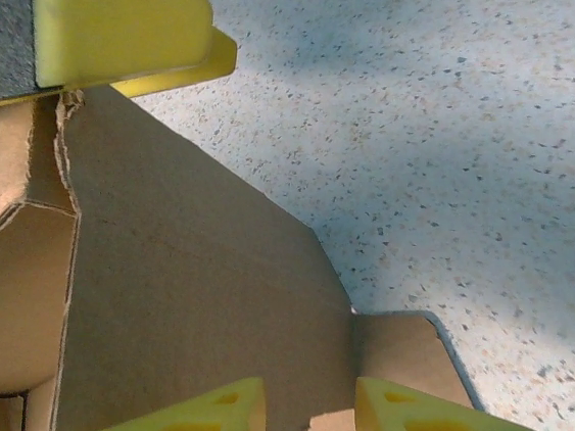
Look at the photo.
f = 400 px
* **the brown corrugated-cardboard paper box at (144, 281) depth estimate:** 91 mm
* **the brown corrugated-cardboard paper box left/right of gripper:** Left
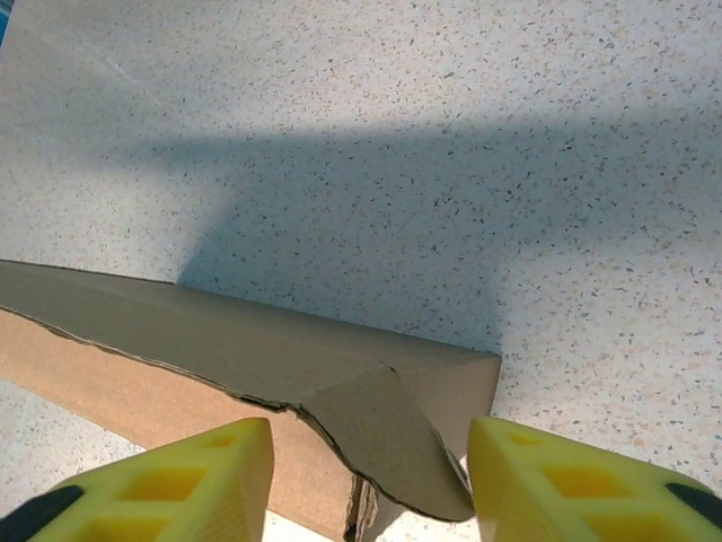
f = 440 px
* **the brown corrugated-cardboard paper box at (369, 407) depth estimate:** 102 mm
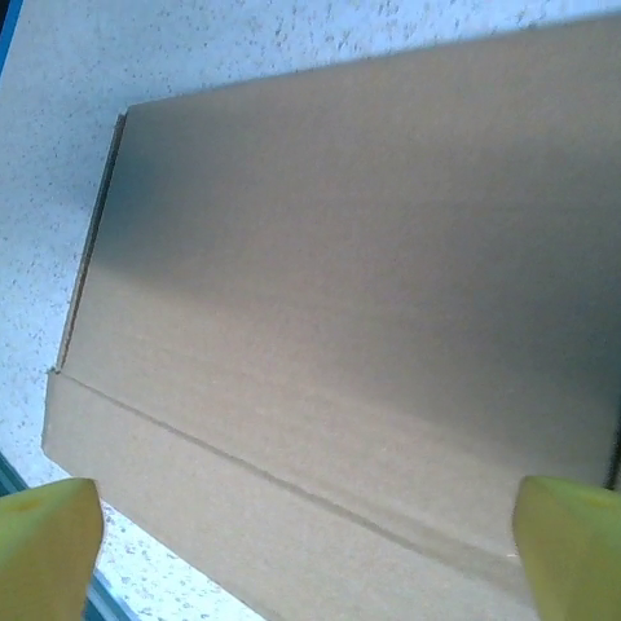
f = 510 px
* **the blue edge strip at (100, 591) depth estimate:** 310 mm
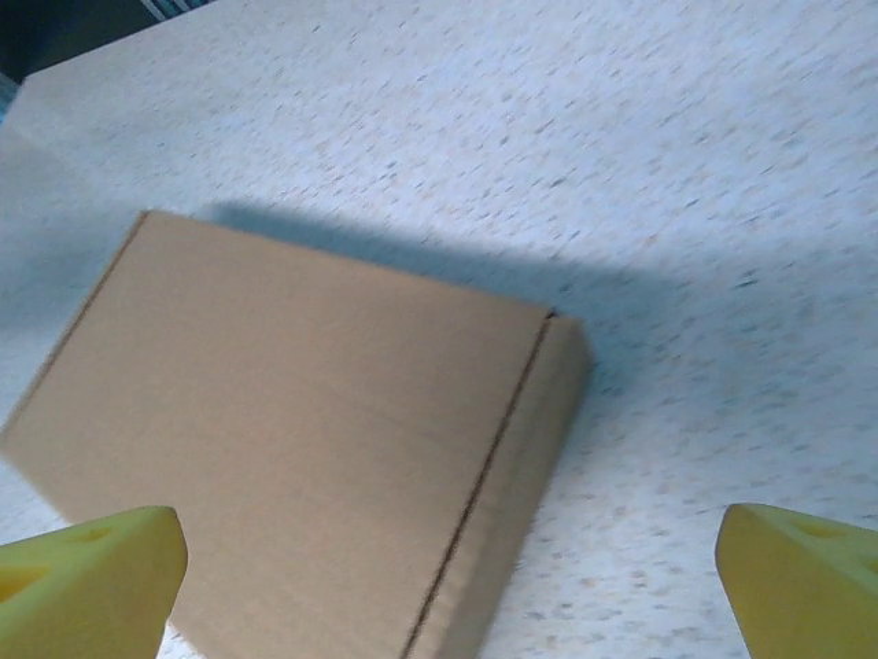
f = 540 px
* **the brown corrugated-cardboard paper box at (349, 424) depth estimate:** 202 mm
